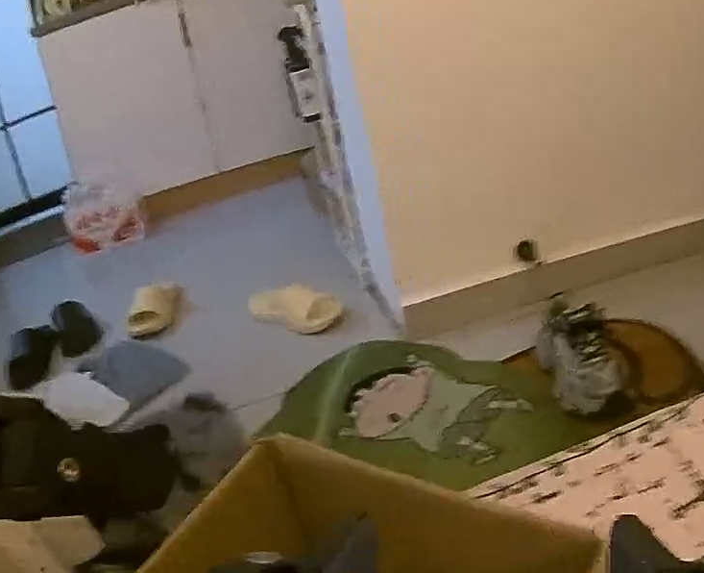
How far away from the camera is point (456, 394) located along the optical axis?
1.178m

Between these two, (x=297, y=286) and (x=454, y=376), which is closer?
(x=454, y=376)

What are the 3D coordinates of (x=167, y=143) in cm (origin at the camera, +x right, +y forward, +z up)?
(-62.5, 232.2, 47.6)

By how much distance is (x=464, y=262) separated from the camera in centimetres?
135.4

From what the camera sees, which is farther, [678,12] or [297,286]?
[297,286]

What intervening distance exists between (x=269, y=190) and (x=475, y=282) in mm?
1111

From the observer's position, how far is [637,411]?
1.022 metres

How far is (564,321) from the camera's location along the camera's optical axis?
1092 millimetres

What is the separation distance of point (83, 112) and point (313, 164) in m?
0.862

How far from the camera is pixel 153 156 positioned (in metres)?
2.326

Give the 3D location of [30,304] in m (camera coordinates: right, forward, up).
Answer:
(-0.992, 2.046, -0.034)

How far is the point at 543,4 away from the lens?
3.847 ft

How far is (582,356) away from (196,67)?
5.527 feet

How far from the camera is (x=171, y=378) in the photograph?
1442 millimetres

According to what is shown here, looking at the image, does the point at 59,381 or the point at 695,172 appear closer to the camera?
the point at 695,172

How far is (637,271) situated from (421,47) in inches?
25.39

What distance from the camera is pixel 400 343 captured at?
1351 millimetres

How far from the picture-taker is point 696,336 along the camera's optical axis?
3.836ft

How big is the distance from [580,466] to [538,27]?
1.026 m

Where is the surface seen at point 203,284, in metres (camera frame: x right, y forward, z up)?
(-0.380, 1.805, 0.010)

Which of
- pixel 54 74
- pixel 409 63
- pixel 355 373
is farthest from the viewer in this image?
pixel 54 74

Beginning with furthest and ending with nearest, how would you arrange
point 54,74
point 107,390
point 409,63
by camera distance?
1. point 54,74
2. point 107,390
3. point 409,63

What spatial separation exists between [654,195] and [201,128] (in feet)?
4.946
